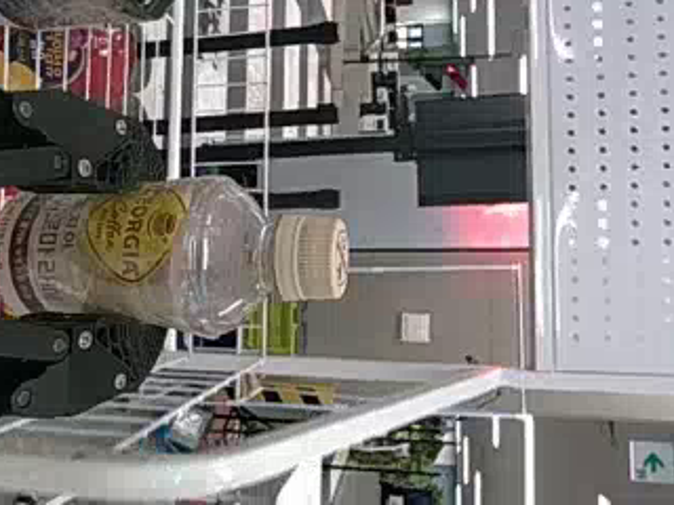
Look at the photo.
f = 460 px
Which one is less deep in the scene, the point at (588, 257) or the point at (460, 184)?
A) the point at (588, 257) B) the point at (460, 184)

A)

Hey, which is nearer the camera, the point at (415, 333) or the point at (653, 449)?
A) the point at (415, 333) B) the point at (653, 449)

A)

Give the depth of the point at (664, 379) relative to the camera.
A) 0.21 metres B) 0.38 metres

B)

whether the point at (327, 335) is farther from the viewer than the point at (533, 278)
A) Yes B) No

A)

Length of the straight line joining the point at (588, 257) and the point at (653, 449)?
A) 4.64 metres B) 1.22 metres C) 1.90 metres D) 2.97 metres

D)

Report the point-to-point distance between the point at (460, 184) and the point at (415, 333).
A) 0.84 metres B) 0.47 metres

A)

